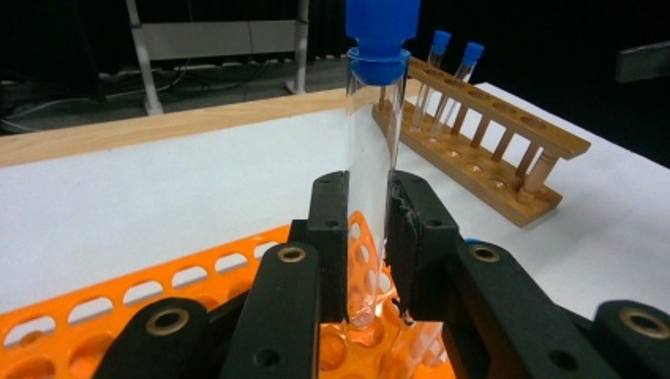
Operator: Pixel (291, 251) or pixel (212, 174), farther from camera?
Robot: pixel (212, 174)
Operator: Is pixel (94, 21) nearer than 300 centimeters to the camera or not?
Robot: yep
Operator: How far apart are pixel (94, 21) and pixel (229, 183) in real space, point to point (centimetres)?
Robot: 194.1 centimeters
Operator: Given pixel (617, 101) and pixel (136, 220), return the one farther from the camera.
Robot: pixel (617, 101)
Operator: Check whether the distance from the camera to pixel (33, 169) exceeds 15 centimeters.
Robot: yep
